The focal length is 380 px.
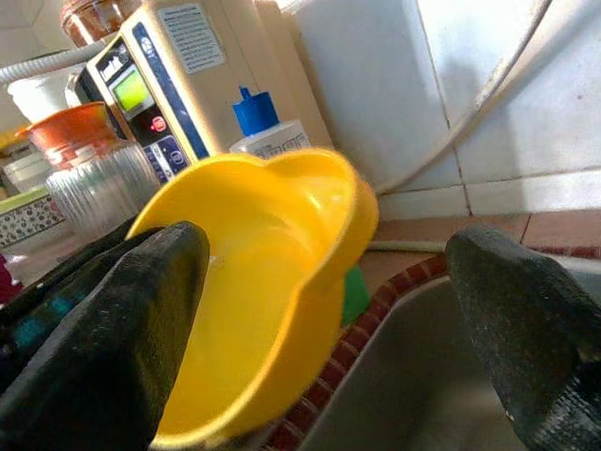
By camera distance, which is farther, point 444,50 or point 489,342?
point 444,50

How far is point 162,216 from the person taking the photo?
0.18m

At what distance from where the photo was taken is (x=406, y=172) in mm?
421

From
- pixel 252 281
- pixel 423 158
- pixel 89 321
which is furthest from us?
pixel 423 158

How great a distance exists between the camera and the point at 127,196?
0.38 meters

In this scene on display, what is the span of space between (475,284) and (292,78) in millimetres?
342

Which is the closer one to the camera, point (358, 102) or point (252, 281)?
point (252, 281)

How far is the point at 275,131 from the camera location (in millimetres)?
280

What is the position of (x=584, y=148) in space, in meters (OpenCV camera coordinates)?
(0.242, -0.061, 0.318)

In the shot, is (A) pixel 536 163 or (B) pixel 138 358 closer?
(B) pixel 138 358

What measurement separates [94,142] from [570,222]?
439 millimetres

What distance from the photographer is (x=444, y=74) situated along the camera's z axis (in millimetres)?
355

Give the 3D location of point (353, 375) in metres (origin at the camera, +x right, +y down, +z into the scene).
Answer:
(0.043, 0.121, 0.297)

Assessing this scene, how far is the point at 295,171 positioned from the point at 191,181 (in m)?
0.06

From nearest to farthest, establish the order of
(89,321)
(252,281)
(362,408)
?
(89,321), (252,281), (362,408)

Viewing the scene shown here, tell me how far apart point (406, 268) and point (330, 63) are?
238 mm

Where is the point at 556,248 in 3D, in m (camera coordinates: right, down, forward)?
(0.213, 0.023, 0.311)

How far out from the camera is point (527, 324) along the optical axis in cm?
6.7

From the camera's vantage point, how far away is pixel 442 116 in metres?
0.38

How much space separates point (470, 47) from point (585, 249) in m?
0.19

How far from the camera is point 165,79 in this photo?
30.3 cm

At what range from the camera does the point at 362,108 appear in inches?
16.68

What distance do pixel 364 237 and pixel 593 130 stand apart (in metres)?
0.30
